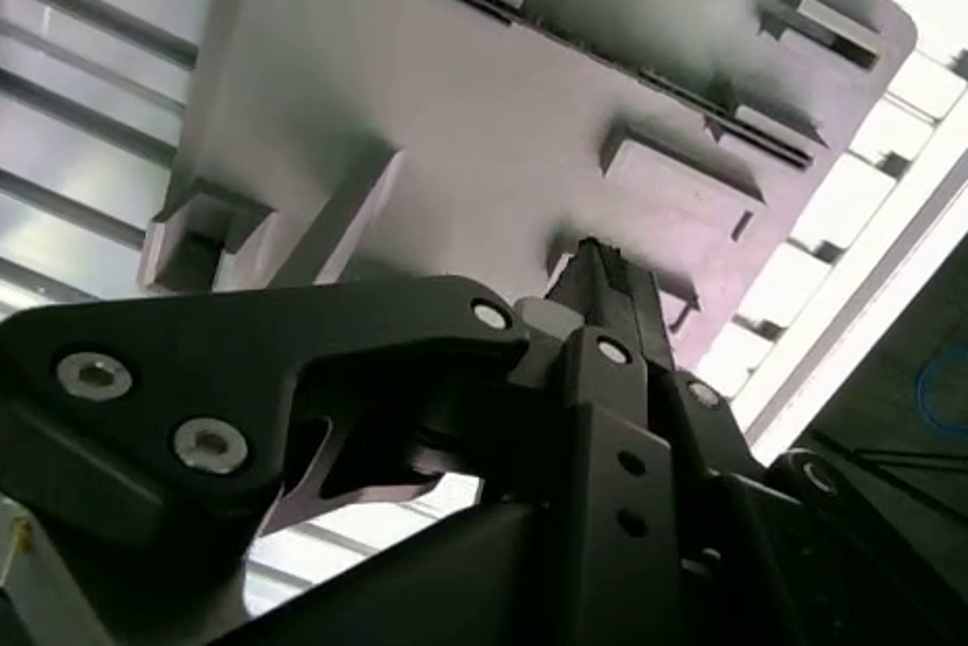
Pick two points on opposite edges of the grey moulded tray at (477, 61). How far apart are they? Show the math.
Real size ~ 22.6 cm
Opposite edges: (205, 44), (853, 137)
Size in pixels = sqrt((853 - 205)**2 + (137 - 44)**2) = 655 px
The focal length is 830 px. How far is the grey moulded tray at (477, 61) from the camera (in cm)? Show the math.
Depth = focal length * real size / size in pixels = 830 * 22.6 / 655 = 28.6 cm
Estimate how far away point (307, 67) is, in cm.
28.2
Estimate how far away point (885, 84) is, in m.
0.278
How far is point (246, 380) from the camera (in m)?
0.086
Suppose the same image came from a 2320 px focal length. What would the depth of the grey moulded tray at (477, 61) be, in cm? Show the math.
Depth = focal length * real size / size in pixels = 2320 * 22.6 / 655 = 80.0 cm
